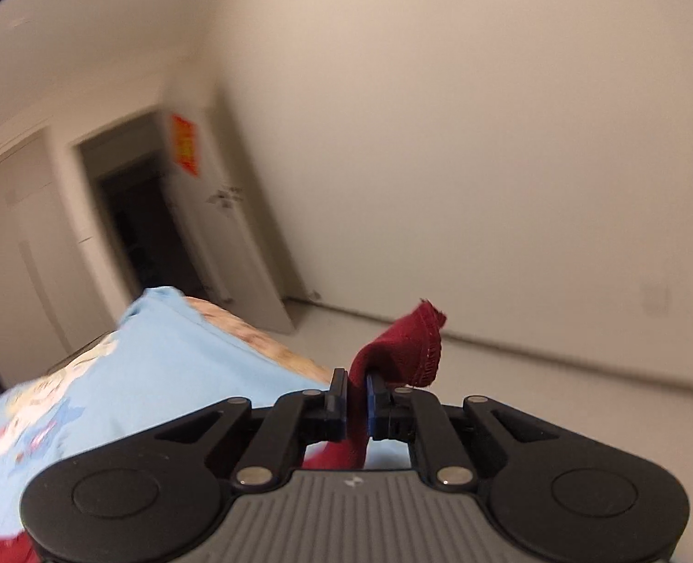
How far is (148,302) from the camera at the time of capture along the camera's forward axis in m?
1.117

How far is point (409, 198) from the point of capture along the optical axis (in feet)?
4.534

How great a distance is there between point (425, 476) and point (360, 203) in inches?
63.60

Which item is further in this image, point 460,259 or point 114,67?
point 114,67

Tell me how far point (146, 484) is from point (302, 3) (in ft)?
5.710

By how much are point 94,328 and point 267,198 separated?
1732mm

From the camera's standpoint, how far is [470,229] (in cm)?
122.7

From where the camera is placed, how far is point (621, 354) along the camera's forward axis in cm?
91.6

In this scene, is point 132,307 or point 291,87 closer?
point 132,307

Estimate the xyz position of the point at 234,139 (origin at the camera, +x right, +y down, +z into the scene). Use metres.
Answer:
(-0.827, -1.054, 2.274)

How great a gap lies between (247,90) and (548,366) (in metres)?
2.232

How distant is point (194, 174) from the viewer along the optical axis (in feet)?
7.216

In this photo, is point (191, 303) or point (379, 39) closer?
point (191, 303)

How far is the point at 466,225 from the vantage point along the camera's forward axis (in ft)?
4.040

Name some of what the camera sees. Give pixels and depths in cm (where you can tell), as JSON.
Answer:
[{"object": "bed cover", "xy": [167, 362], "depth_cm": 50.8}, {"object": "red fabric", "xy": [407, 344]}]

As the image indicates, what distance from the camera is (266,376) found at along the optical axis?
342mm

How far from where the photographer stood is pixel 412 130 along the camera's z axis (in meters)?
1.187

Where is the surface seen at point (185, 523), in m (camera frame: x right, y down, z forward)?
(-0.027, 0.040, 0.042)
